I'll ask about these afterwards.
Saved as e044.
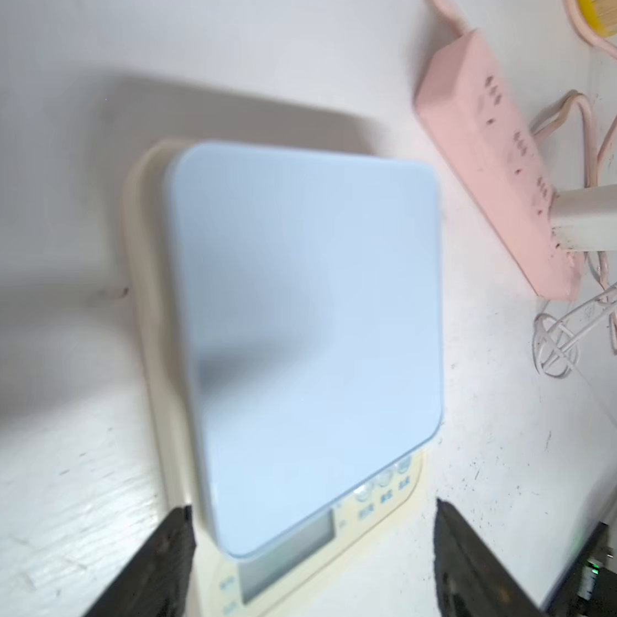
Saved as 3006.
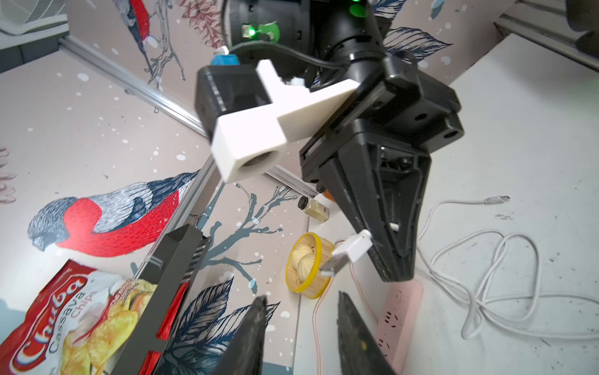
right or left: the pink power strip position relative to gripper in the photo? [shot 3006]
Right
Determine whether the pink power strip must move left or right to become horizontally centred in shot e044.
Left
